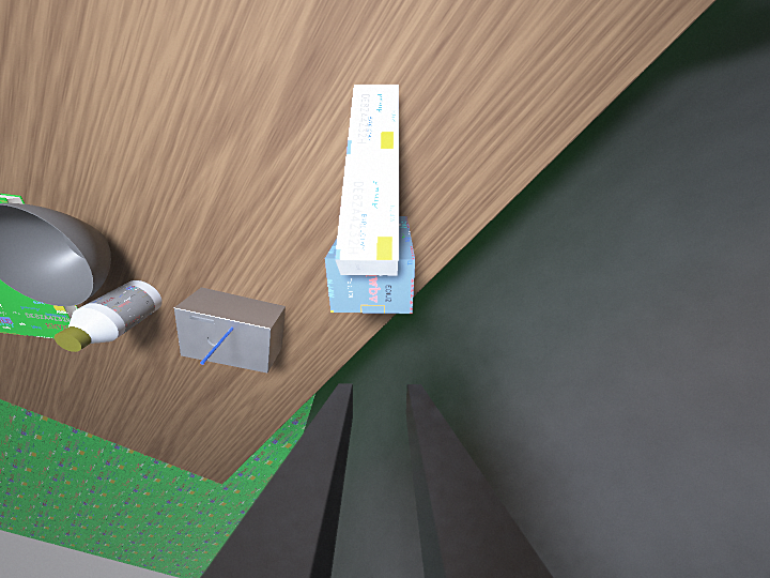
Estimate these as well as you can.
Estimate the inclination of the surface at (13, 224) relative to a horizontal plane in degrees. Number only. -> 61
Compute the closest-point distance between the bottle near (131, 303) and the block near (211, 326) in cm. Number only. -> 6.4
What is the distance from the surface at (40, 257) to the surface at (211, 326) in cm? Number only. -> 24.9
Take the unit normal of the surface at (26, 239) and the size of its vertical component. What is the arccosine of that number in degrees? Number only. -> 56
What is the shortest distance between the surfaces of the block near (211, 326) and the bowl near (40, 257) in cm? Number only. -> 9.1
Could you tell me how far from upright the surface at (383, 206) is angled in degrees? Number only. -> 38
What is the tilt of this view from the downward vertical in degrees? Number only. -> 28
